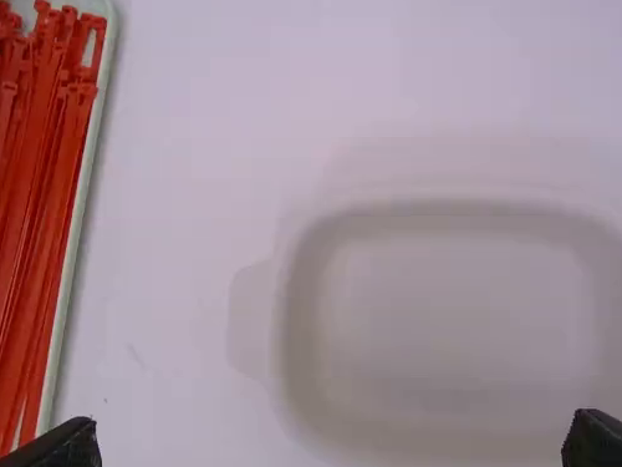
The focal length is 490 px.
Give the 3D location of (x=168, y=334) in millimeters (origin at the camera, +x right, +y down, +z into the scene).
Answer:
(-89, 64, 307)

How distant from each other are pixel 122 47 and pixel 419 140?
21.7 centimetres

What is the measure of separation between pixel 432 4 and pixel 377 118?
3.36 inches

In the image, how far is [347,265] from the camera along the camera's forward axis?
29.3cm

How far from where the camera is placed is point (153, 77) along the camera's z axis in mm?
345

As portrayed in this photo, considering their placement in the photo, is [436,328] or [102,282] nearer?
[436,328]

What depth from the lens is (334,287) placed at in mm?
292

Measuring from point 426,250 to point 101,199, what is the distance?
0.708ft

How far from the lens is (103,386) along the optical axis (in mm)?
308

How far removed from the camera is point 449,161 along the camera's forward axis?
0.299 meters

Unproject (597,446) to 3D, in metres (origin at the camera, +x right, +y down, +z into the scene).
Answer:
(0.050, 0.037, 0.081)

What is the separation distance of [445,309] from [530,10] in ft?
0.646

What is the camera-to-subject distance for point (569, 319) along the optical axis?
0.265 m

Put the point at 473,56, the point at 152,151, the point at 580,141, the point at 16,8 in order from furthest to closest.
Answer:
1. the point at 16,8
2. the point at 152,151
3. the point at 473,56
4. the point at 580,141

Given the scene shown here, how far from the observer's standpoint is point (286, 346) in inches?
10.59

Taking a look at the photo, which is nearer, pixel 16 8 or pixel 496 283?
pixel 496 283

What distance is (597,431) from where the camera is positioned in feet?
0.266

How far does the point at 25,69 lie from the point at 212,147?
149 mm

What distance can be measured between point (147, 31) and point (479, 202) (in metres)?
0.255

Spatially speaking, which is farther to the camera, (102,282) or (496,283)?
(102,282)

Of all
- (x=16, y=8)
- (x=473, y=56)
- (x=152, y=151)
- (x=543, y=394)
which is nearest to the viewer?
(x=543, y=394)

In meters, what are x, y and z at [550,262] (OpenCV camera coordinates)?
(0.138, 0.017, 0.273)

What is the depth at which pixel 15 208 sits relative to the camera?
1.104ft
